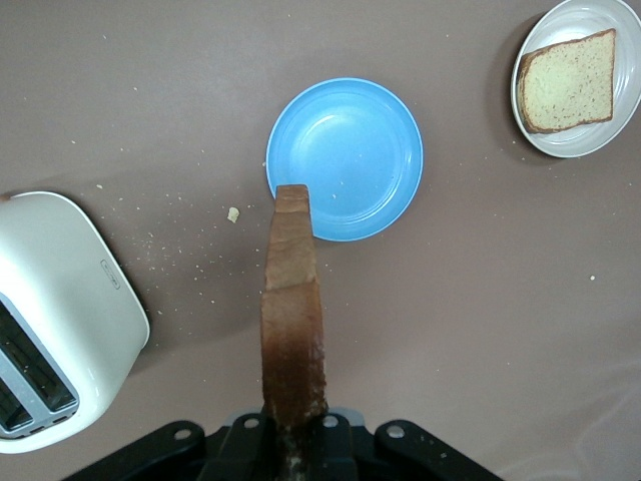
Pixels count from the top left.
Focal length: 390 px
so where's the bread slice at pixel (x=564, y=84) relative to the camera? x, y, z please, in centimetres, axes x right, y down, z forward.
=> [31.1, -20.7, 49.7]
